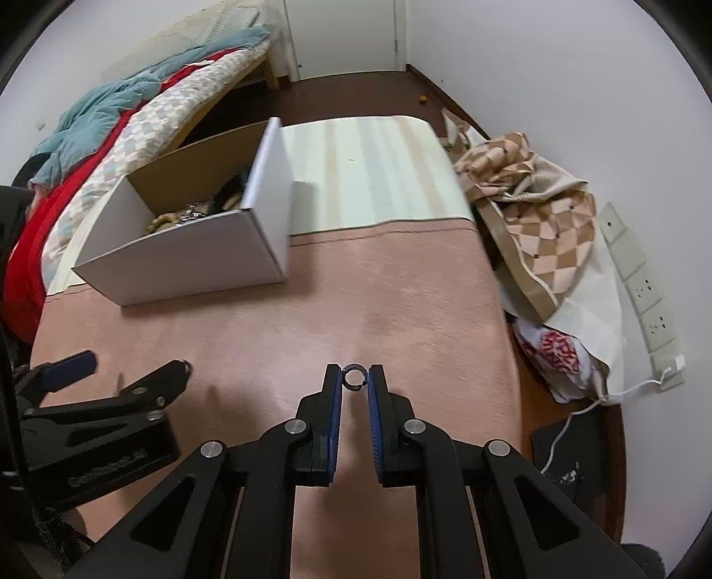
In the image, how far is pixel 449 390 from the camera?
147 millimetres

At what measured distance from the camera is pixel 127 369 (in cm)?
16.4

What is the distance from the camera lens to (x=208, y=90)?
0.67 metres

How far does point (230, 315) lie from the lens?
181mm

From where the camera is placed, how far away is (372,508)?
0.390ft

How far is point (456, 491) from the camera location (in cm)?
4.8

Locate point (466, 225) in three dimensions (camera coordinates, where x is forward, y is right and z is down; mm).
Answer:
(201, 90, -62)

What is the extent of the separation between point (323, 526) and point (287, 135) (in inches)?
15.25

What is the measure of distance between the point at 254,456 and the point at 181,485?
0.073 ft

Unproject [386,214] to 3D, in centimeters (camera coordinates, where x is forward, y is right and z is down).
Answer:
(21.1, 2.6, -7.0)

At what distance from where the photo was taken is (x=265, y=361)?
163 millimetres

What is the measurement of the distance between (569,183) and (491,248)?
0.26m

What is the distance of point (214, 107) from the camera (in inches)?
61.97

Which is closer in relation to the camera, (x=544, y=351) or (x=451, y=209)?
(x=451, y=209)

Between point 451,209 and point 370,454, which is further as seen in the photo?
point 451,209

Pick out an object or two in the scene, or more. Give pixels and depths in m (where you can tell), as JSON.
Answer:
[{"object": "small dark ring", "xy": [354, 378]}, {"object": "checked bag", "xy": [534, 214], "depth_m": 0.524}, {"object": "pale striped cloth", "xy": [369, 169], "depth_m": 0.241}, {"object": "white power strip", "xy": [641, 285]}, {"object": "pink mat", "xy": [378, 289], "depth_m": 0.181}]

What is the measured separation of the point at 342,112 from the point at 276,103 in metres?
0.58
